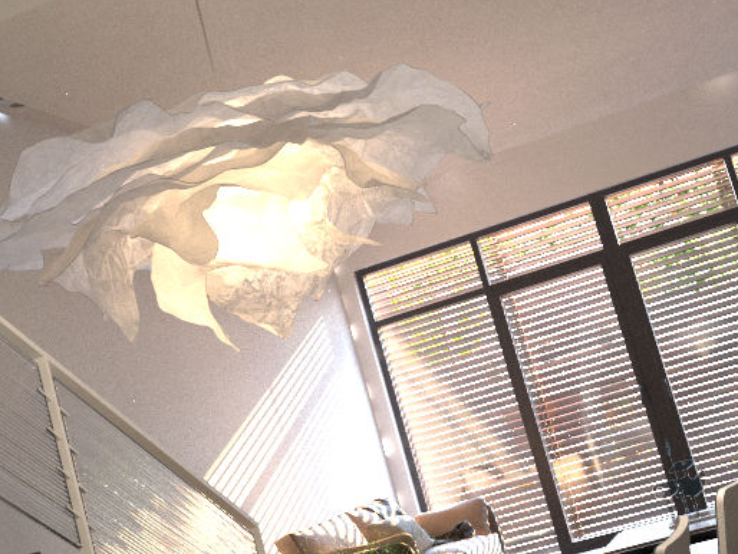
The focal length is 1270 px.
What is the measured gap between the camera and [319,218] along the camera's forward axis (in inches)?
112

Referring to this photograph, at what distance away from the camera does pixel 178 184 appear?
94.5 inches

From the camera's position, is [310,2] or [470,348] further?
[470,348]

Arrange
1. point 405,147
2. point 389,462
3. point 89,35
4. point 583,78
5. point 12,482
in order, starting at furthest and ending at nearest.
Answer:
point 389,462
point 583,78
point 89,35
point 12,482
point 405,147

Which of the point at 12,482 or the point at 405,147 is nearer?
the point at 405,147

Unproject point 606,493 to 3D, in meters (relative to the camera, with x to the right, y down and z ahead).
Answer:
(2.03, 1.85, 10.79)

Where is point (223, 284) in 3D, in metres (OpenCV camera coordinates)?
(-0.31, 0.02, 2.75)

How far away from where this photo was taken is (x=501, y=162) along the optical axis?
36.3 ft

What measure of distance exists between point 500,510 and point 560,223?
256 cm

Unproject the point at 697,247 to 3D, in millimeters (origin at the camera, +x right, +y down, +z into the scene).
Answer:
(2776, -249, 10665)

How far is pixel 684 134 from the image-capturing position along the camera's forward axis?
10586mm

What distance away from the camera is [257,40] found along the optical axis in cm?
659

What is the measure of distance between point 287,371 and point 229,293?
6919mm

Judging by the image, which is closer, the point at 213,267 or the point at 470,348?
the point at 213,267

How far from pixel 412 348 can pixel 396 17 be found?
502 centimetres

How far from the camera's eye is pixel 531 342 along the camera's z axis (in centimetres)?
1107

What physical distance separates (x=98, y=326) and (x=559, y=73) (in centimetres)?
367

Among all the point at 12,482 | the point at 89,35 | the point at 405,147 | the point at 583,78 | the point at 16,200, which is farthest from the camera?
the point at 583,78

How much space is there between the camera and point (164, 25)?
19.9ft

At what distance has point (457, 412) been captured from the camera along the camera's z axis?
36.9 ft

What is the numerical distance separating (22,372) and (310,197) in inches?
91.3

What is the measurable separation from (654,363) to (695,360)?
0.35 meters

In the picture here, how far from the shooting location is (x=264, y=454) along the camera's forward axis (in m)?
8.82
